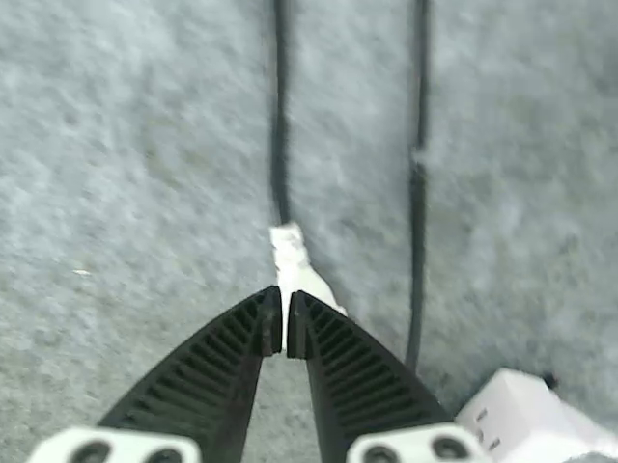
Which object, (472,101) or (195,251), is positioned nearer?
(472,101)

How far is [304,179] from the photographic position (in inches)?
5.50

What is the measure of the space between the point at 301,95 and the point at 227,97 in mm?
22

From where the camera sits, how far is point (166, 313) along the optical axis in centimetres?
16.1

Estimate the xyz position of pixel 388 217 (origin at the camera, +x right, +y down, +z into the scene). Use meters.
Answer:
(0.024, -0.005, 0.145)

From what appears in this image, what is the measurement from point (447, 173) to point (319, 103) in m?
0.05

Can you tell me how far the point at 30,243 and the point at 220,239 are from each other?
65 mm

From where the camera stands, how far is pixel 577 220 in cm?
14.6

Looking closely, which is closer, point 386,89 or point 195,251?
point 386,89

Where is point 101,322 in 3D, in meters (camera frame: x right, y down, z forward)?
(-0.081, 0.034, 0.163)

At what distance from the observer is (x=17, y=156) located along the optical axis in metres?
0.14

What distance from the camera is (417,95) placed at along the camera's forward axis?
0.424 ft

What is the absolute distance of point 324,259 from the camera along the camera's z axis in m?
0.15

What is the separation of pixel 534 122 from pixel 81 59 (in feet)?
0.44

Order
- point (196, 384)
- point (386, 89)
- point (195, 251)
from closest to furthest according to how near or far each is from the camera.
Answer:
point (196, 384), point (386, 89), point (195, 251)

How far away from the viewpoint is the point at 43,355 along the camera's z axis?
0.559 feet

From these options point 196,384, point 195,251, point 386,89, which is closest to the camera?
point 196,384

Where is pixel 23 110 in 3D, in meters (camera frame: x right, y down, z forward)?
(-0.089, -0.037, 0.131)

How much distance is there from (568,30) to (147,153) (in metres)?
0.13

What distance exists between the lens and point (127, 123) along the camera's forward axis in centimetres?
13.3

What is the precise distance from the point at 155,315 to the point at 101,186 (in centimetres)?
5.1

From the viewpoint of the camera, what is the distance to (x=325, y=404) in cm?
8.9

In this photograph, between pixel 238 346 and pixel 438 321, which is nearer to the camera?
pixel 238 346
